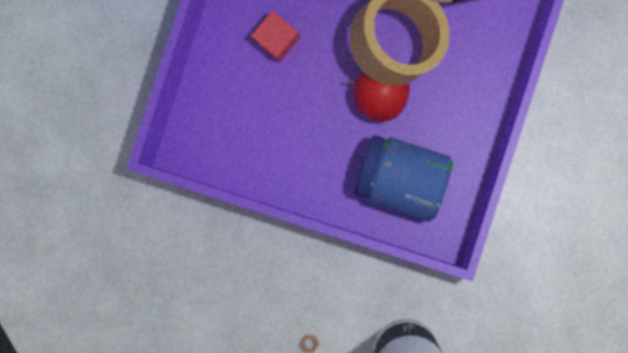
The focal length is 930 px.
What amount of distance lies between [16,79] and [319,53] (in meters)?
0.357

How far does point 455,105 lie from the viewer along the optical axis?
109.2cm

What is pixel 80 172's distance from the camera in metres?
1.121

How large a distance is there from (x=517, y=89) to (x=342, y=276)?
11.88 inches

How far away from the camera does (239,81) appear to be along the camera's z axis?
111.0 cm

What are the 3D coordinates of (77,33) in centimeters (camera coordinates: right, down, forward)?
(-27.6, -16.8, 112.7)

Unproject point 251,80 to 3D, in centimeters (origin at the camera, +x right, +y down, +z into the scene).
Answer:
(-7.3, -11.2, 110.9)

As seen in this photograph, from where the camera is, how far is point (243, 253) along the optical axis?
3.626 feet

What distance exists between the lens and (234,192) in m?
1.105

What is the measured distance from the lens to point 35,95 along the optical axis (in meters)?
1.128

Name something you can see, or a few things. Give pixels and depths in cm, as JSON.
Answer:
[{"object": "jar", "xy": [404, 177], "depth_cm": 101.5}, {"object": "block", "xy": [275, 36], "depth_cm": 107.0}]

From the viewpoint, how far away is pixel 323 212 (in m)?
1.098

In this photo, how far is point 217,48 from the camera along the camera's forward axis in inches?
43.80
